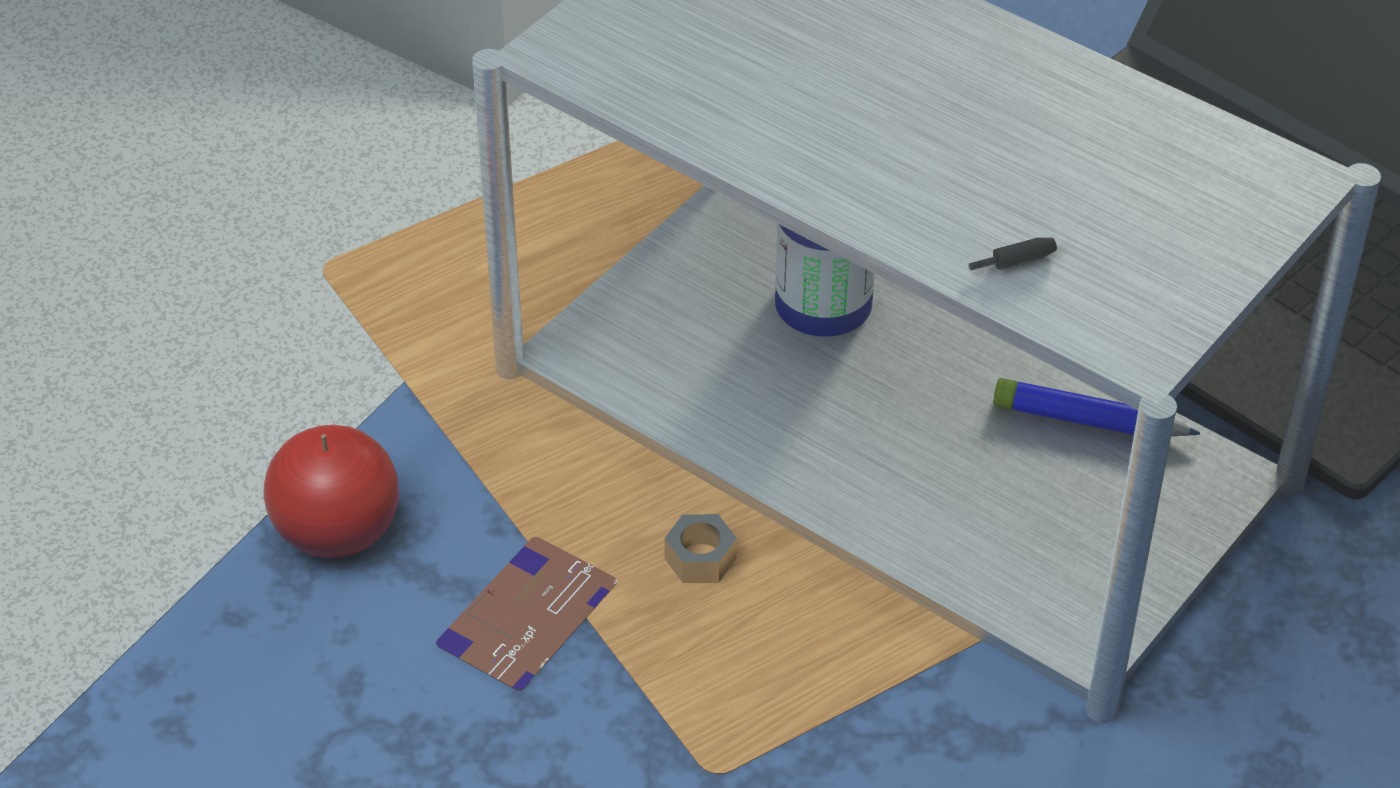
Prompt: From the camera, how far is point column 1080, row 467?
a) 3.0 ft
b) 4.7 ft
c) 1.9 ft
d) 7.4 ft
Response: b)

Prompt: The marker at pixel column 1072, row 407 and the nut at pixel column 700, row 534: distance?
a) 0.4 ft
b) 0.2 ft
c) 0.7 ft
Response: c)

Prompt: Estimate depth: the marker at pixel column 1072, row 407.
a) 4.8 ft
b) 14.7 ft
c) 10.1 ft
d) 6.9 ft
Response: a)

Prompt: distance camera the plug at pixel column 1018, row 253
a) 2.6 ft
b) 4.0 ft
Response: b)

